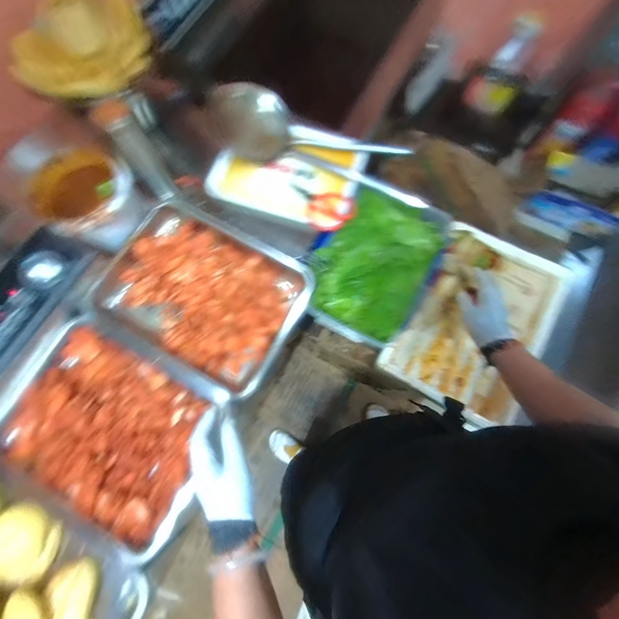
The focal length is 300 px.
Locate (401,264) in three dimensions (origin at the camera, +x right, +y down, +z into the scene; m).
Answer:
(0.210, -0.101, 0.688)

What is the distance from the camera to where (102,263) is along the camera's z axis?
2.119 feet

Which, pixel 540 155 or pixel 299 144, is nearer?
pixel 299 144

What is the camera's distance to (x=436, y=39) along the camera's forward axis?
5.006 feet

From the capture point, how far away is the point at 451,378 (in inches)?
29.43

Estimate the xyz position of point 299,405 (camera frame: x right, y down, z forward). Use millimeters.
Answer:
(-48, 465, 1461)

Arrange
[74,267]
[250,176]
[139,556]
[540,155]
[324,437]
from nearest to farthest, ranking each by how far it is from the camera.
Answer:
1. [139,556]
2. [74,267]
3. [250,176]
4. [324,437]
5. [540,155]

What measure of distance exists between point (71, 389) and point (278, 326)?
0.429 m

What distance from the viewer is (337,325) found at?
69.2 cm

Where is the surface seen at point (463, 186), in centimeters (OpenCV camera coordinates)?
(84.7, -67.6, 166.7)

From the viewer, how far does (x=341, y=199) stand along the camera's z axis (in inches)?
28.49

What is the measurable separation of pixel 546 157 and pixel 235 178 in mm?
1835

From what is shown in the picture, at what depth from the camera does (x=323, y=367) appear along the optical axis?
145.1cm

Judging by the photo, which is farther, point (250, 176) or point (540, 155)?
point (540, 155)

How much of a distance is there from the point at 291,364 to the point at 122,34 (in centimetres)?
123.4

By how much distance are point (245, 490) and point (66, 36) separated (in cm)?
105.1

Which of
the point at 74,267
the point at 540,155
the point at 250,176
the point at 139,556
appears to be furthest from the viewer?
the point at 540,155

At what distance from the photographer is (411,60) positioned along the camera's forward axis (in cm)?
130.7

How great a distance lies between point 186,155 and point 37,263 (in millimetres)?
635

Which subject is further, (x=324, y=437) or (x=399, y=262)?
(x=324, y=437)

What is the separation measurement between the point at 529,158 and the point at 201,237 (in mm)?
1979

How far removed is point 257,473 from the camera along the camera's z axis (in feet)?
4.461

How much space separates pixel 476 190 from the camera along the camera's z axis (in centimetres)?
163.8
